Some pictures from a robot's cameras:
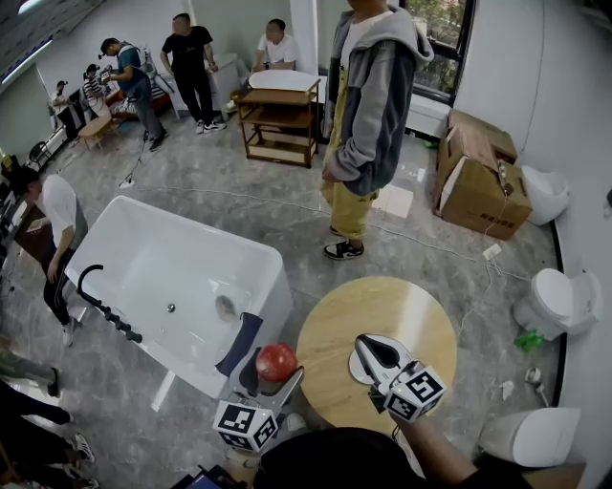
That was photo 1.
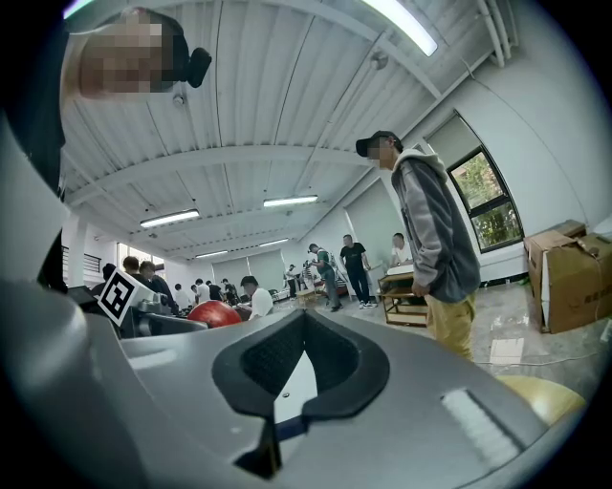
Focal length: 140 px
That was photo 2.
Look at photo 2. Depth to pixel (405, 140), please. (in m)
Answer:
approx. 1.97 m
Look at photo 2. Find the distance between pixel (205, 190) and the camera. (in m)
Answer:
approx. 2.17 m
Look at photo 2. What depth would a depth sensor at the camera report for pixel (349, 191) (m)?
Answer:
approx. 3.54 m
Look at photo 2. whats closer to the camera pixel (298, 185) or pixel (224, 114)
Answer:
pixel (224, 114)
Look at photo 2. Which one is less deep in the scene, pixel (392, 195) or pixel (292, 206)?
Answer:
pixel (392, 195)
